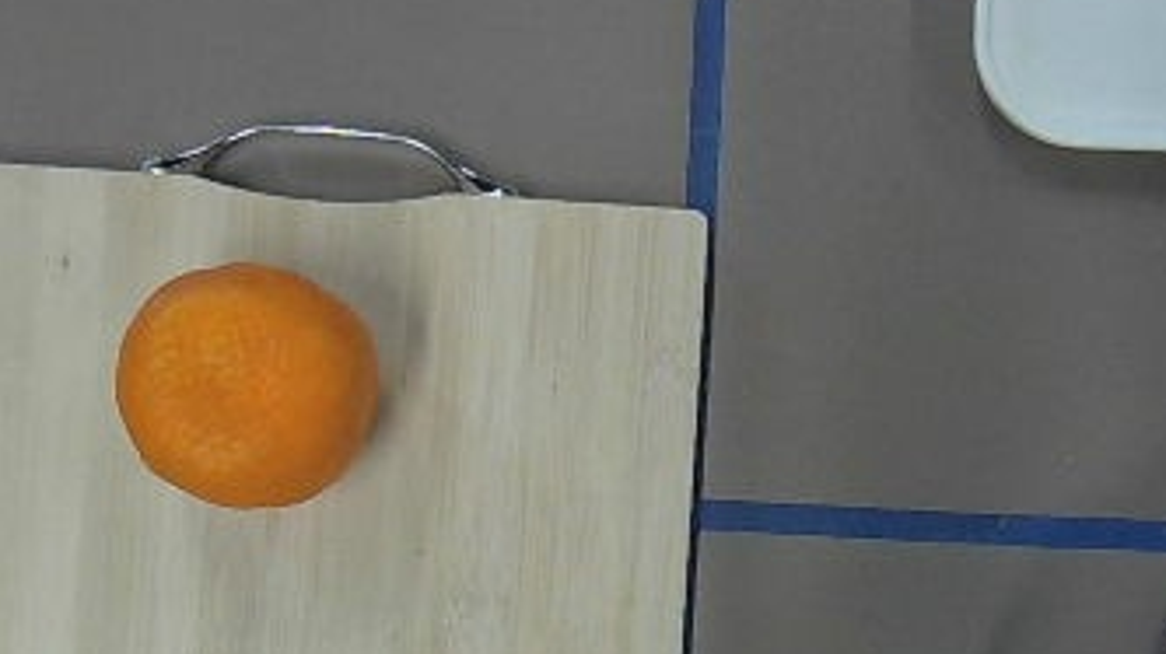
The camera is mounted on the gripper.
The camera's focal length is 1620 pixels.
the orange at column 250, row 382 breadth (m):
0.073
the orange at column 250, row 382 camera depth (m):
0.442
